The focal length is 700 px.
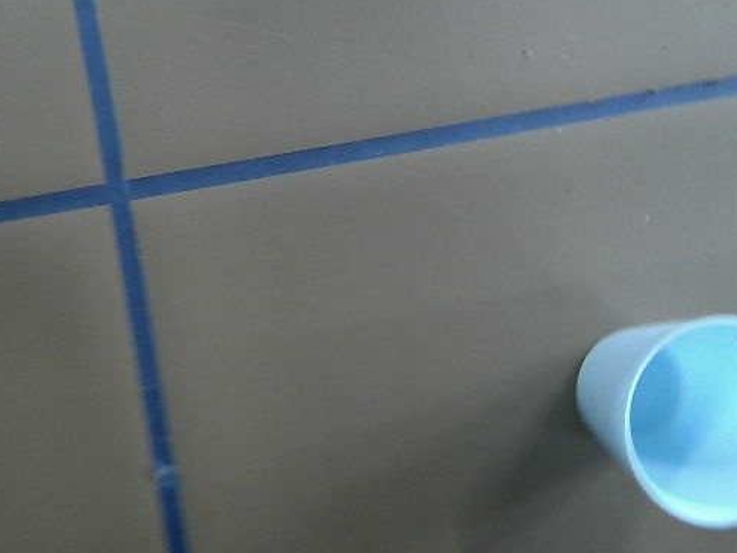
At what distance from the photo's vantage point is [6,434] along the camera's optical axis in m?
0.329

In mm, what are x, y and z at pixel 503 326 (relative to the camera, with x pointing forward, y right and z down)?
(345, 66, 25)

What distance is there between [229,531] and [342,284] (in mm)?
129

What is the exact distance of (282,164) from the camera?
1.116 feet

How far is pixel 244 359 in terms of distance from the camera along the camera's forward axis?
0.337 meters

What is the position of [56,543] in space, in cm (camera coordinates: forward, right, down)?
(32.9, -14.5, 12.4)

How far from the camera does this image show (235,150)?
0.339 m

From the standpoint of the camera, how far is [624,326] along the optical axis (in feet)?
1.143

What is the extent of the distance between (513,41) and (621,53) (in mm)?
55

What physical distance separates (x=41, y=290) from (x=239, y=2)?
166 millimetres

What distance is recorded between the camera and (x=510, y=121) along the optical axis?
34.7cm

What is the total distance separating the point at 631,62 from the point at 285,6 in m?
0.174

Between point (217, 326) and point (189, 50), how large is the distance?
0.434 ft

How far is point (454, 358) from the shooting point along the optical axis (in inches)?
13.50

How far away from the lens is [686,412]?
340 millimetres

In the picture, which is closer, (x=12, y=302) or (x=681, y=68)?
(x=12, y=302)

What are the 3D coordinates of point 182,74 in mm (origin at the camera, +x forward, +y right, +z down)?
(338, -89, -96)

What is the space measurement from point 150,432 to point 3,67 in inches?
7.28

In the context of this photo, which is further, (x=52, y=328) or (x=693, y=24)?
(x=693, y=24)

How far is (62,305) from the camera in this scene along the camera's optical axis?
1.090ft

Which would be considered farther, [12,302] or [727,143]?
[727,143]
